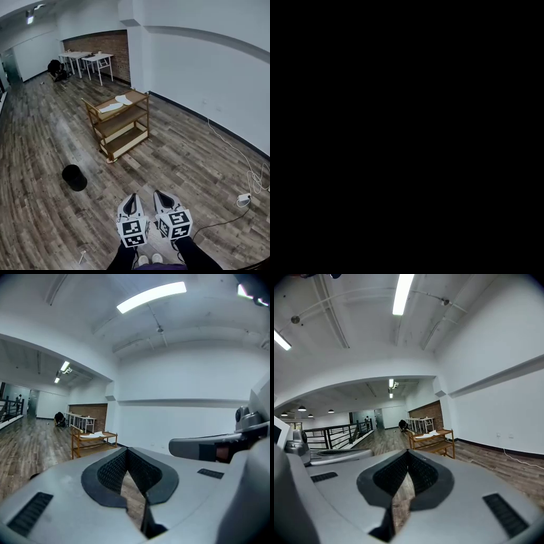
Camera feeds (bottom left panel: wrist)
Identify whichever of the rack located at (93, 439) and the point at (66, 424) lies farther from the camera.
point at (66, 424)
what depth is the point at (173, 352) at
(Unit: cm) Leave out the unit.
180.4
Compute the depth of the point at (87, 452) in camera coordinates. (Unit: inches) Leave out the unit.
36.9
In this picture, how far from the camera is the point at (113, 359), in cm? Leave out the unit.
243.1
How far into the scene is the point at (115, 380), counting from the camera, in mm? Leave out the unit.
2500
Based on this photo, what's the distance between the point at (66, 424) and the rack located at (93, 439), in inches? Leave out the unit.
169.5
